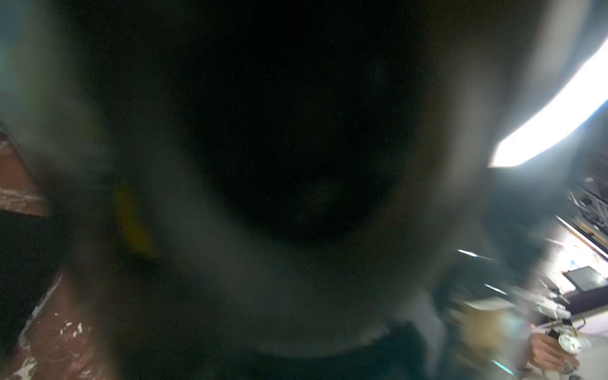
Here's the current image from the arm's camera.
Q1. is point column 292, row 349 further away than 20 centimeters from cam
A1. Nope.

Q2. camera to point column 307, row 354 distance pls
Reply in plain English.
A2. Somewhere near 4.7 centimeters.

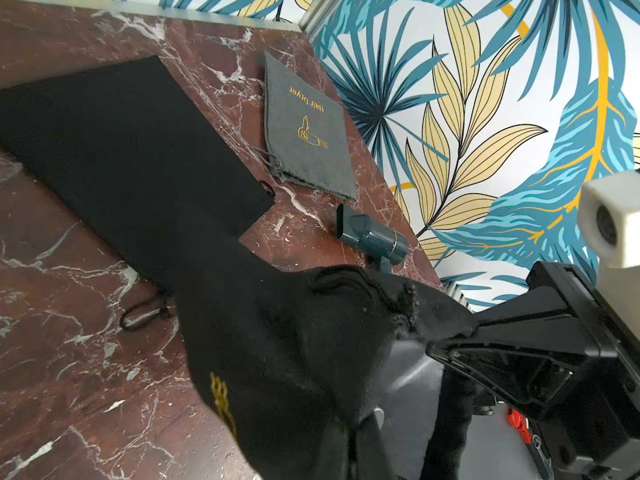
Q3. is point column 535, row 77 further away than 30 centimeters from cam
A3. Yep.

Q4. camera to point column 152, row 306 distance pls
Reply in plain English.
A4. Somewhere near 34.9 centimeters.

